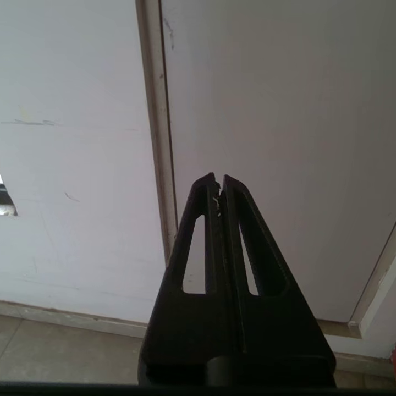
The camera is separated from the plain grey-white door near (301, 137) by 71.2 cm.
Straight-line distance, the plain grey-white door near (301, 137) to pixel (3, 371): 116.4 cm.
From the viewpoint of this photo, pixel (167, 71) is 67.2 cm away.
